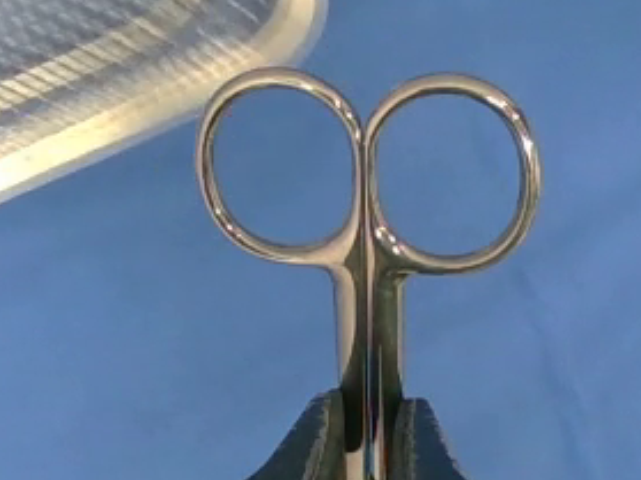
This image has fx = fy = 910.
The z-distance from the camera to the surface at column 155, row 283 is 14.1 in.
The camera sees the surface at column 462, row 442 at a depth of 16.0 in.
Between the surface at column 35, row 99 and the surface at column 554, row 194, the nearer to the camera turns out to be the surface at column 35, row 99.
